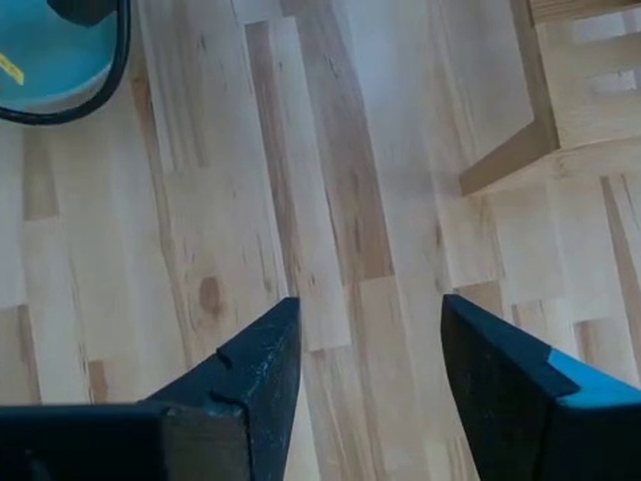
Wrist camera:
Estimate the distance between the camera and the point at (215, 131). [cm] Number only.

36.8

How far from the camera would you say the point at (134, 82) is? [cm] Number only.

37.4

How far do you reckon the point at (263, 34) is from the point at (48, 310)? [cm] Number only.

29.8

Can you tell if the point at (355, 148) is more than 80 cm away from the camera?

Nope.

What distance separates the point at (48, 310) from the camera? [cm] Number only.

37.0

